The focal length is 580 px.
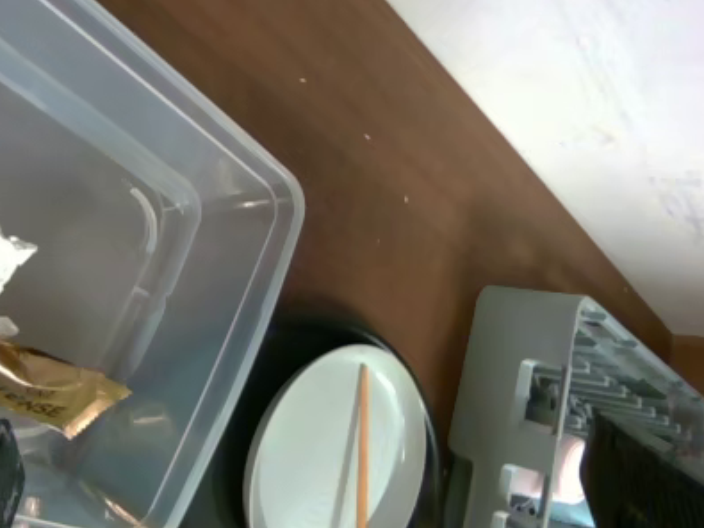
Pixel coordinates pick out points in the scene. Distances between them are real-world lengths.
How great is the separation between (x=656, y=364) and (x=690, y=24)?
408mm

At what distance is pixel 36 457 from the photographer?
28.9cm

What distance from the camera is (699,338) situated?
1.065 meters

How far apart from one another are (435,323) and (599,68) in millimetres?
270

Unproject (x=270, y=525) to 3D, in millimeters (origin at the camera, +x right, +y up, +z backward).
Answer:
(-58, -183, -407)

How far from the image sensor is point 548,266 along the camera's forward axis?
2.399 ft

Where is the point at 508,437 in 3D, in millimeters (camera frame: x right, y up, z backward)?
(141, -157, -542)

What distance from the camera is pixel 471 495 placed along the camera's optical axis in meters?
0.542

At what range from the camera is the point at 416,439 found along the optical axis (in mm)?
503

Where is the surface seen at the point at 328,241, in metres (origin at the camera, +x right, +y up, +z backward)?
(-0.019, 0.018, -0.454)

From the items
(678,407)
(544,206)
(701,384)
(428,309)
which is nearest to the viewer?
(428,309)

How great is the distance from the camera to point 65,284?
303 millimetres

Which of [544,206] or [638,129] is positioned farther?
[544,206]

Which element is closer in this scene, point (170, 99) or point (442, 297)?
point (170, 99)

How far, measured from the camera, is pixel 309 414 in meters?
0.432

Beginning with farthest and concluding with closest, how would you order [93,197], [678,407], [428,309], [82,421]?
[678,407] → [428,309] → [93,197] → [82,421]

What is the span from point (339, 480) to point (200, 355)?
222mm

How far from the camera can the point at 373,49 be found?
1.607 feet

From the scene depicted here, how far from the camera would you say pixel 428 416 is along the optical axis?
517 mm

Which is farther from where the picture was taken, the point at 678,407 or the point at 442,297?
the point at 678,407

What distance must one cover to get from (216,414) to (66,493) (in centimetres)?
9.5

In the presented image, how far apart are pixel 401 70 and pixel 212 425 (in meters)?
0.375

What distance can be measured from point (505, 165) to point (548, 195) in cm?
10.7
